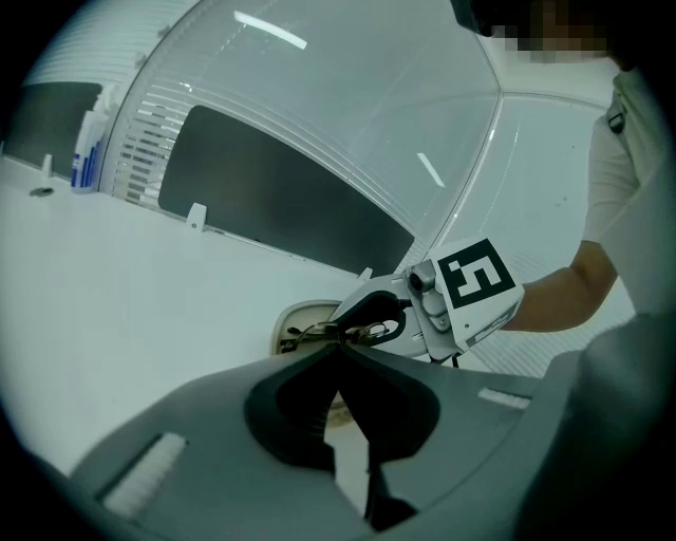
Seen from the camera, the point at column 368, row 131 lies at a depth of 365 millimetres.
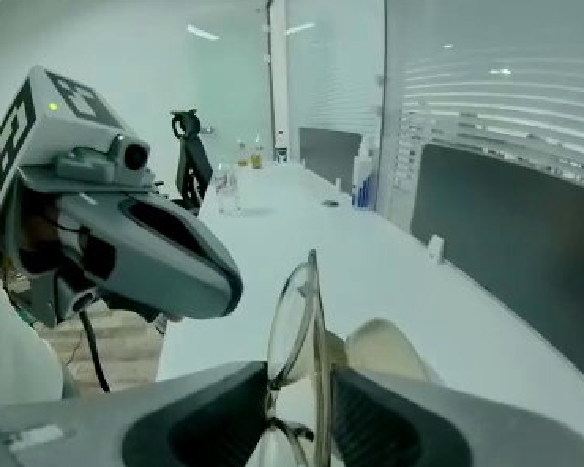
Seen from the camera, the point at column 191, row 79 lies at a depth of 2166 millimetres.
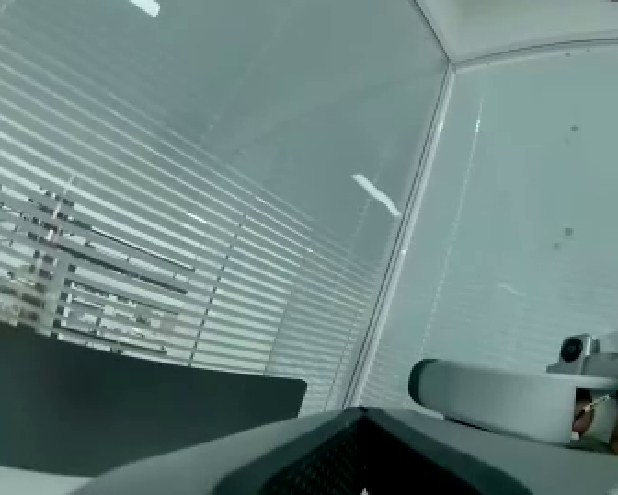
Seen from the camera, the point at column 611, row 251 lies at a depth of 415 millimetres.
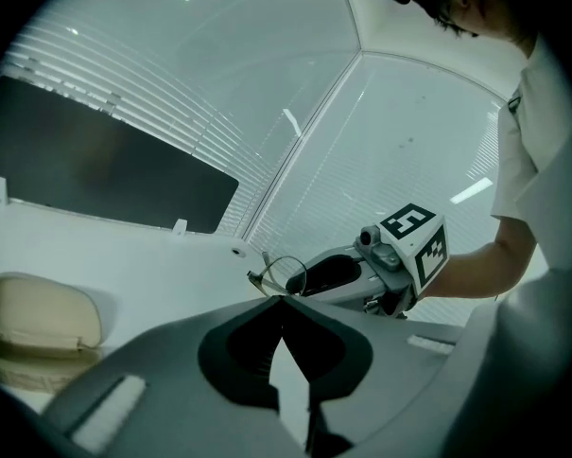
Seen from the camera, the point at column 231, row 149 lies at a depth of 437 millimetres.
